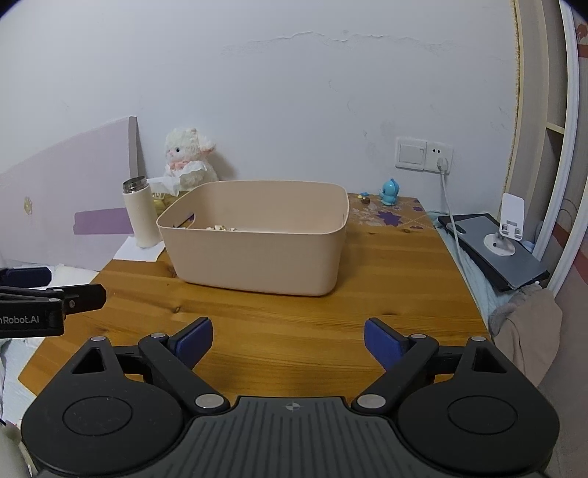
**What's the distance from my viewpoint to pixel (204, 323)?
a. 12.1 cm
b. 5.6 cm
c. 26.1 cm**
a

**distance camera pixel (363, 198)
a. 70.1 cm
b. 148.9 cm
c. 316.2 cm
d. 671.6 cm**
a

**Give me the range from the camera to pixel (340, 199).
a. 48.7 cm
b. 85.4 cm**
a

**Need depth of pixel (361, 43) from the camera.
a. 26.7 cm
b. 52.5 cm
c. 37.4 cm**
b

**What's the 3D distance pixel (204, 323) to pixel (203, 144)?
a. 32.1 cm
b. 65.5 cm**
b

